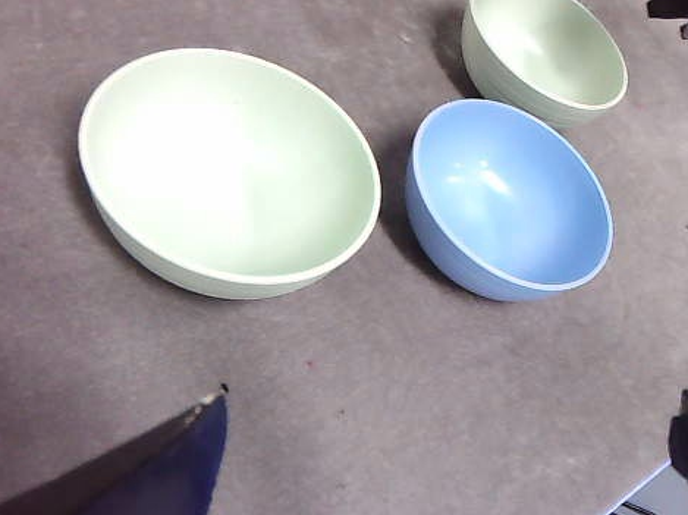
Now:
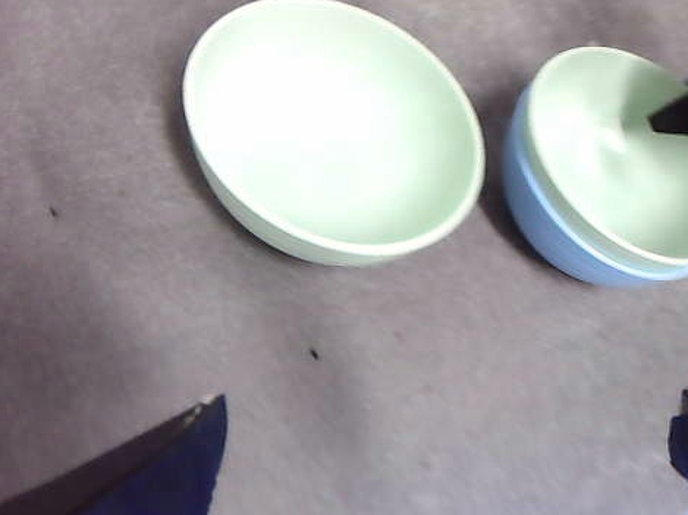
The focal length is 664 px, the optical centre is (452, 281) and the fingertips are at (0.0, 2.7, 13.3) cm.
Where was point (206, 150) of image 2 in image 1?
[105, 198]
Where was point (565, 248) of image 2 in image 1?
[471, 271]
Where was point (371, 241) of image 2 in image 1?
[279, 272]
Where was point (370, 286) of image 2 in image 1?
[279, 318]
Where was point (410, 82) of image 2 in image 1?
[308, 123]
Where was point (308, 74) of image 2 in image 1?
[207, 120]
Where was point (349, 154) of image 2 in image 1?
[255, 193]
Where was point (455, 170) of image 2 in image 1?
[355, 201]
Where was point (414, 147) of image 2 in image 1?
[317, 182]
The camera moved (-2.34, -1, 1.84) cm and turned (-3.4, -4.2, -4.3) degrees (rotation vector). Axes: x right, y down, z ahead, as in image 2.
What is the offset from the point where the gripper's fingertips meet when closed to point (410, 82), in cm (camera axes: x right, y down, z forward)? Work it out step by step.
In image 1: (308, 123)
Lens distortion: small
Corrected for the turn = (308, 123) rotated by (3.4, 4.2, 4.3) degrees = (370, 74)
Parallax in x = 370 - 410 = -40 px
Pixels from centre = 370 - 452 = -82 px
Depth = (focal length * move right - pixels from centre * move ahead) / parallax = (664 * (-2.34) - (-82) * 1.84) / (-40) = (-1553.76 - (-150.88)) / (-40) = -1402.88 / (-40) = 35.1 cm
Right of the camera = (x - centre x) * depth / focal length = (410 - 452) * 35.1 / 664 = -2.2 cm
Down from the camera = (y - centre y) * depth / focal length = (82 - 281) * 35.1 / 664 = -10.5 cm
Offset = (right, down, depth) - fingertips = (-2.2, -10.5, 35.1) - (0.0, 2.7, 13.3) = (-2.2, -13.2, 21.8) cm
Between the fingers? no
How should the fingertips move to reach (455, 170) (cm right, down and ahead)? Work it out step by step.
In image 1: (355, 201)
Lens distortion: small
Corrected for the turn = (355, 201) rotated by (3.4, 4.2, 4.3) degrees = (411, 156)
Parallax in x = 411 - 455 = -44 px
Pixels from centre = 411 - 452 = -41 px
Depth = (focal length * move right - pixels from centre * move ahead) / parallax = (664 * (-2.34) - (-41) * 1.84) / (-44) = (-1553.76 - (-75.44)) / (-44) = -1478.32 / (-44) = 33.6 cm
Right of the camera = (x - centre x) * depth / focal length = (455 - 452) * 33.6 / 664 = 0.2 cm
Down from the camera = (y - centre y) * depth / focal length = (170 - 281) * 33.6 / 664 = -5.6 cm
Offset = (right, down, depth) - fingertips = (0.2, -5.6, 33.6) - (0.0, 2.7, 13.3) = (0.2, -8.3, 20.3) cm
Between the fingers? no
